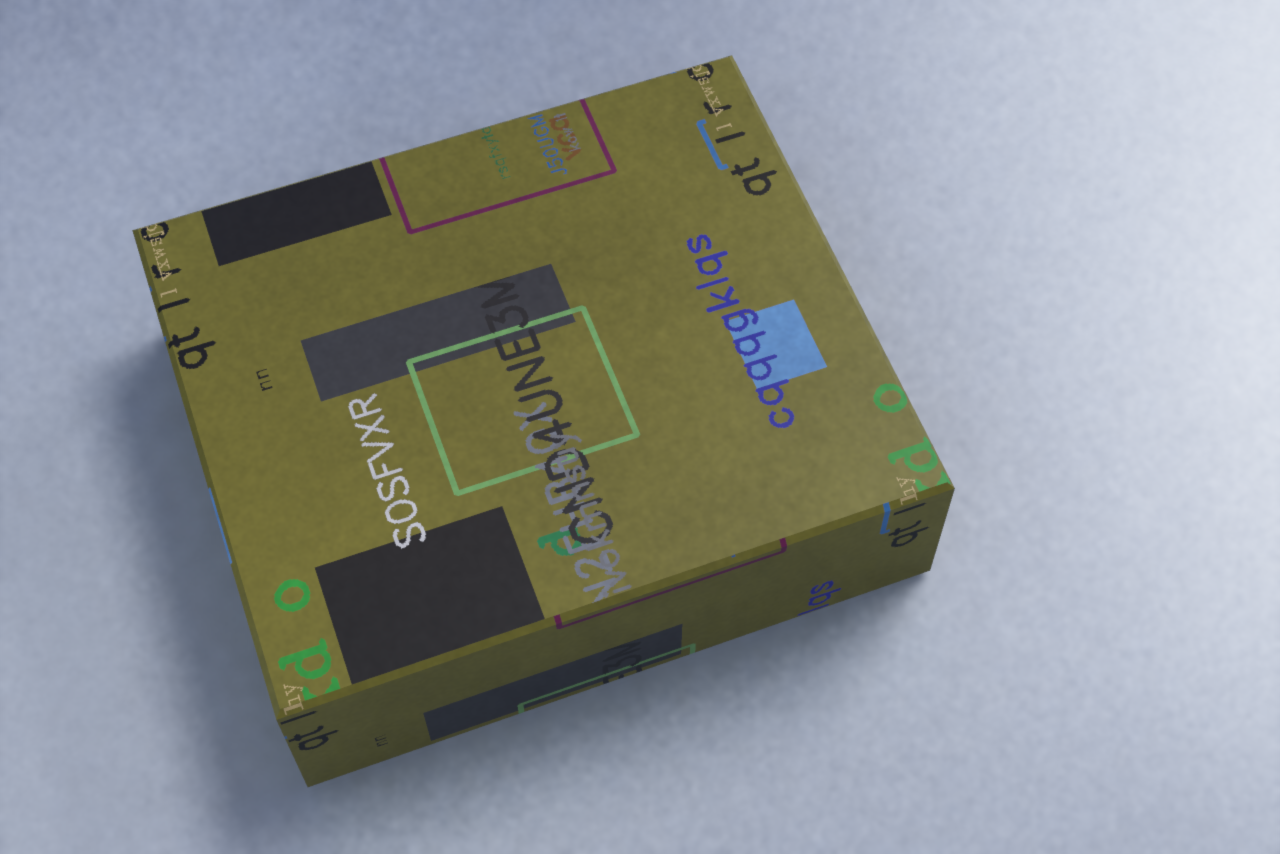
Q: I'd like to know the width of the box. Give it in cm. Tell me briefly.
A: Roughly 8.7 cm.
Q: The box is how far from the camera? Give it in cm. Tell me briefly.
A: 24.2 cm, roughly.
